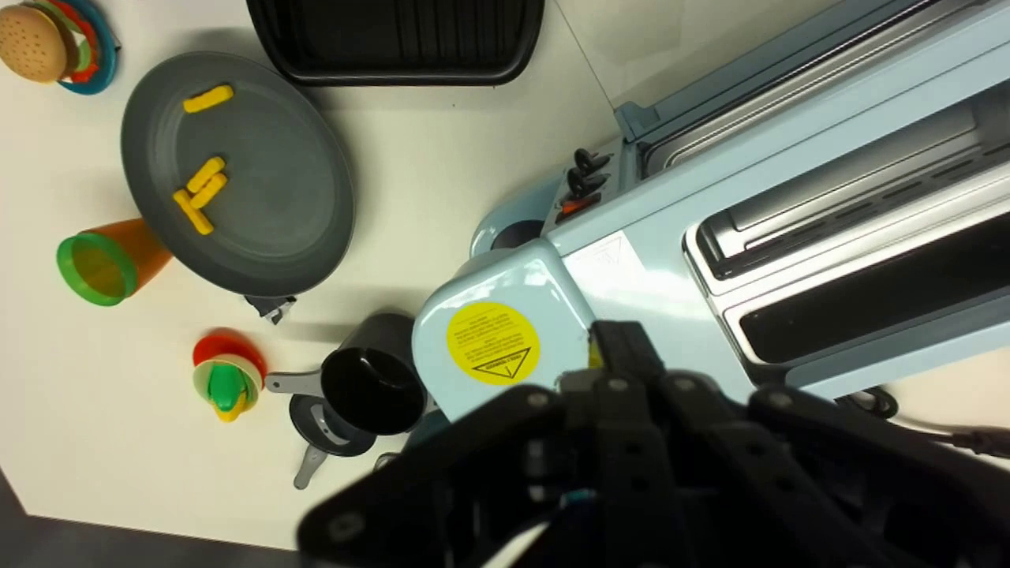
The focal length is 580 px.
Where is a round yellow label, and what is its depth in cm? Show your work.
Position in the image: (494, 344)
Edge pixels: (460, 310), (526, 376)
Size in pixels = √((526 − 460)² + (376 − 310)²) = 93 px
Real size ≈ 6.3 cm
Distance = focal length × real size ÷ size in pixels = 580 × 6.3 ÷ 93 = 39.3 cm
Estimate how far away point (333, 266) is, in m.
0.596
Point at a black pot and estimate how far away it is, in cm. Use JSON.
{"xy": [375, 378], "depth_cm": 67.2}
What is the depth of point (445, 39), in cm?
50.3
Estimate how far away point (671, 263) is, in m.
0.345
